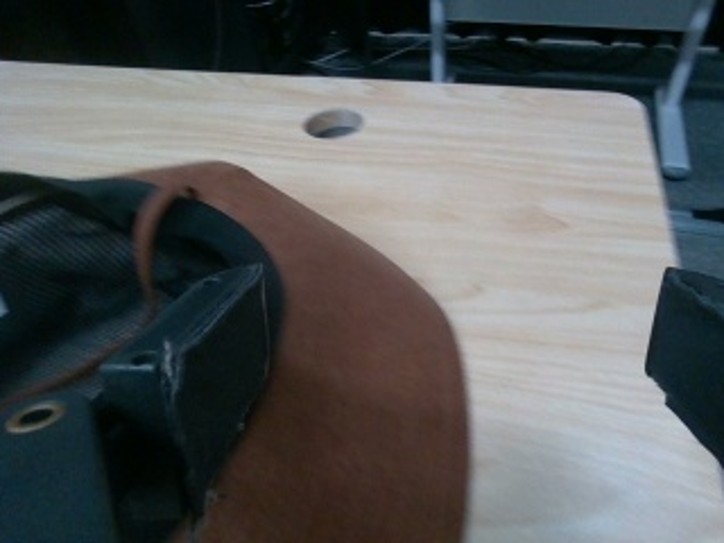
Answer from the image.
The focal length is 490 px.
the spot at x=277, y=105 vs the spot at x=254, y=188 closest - the spot at x=254, y=188
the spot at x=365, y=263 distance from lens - 0.24 m
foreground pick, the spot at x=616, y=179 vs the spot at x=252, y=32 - the spot at x=616, y=179
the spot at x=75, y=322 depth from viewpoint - 0.25 m
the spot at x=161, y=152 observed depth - 0.41 m
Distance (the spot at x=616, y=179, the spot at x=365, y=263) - 0.20 m
